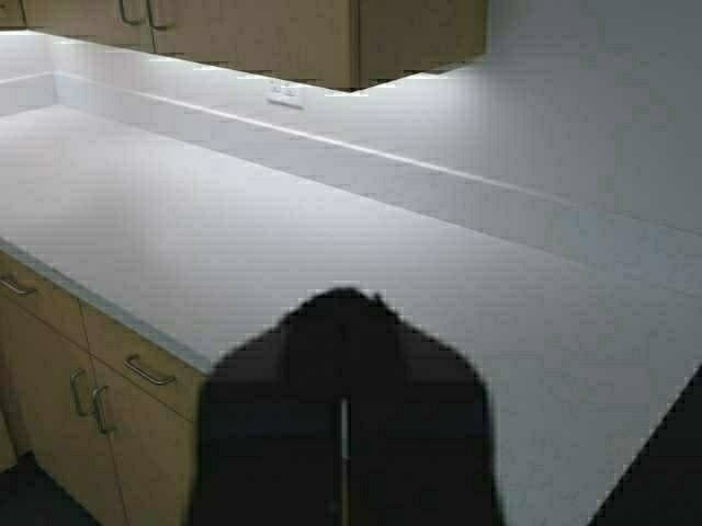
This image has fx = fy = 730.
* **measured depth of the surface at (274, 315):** 41.2 inches
